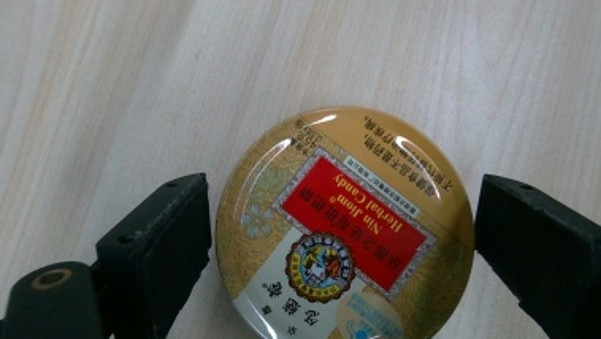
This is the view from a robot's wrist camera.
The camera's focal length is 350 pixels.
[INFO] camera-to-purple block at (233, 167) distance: not visible
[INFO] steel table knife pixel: not found
[INFO] estimated depth of the pale wooden worktop at (490, 68): 124 millimeters
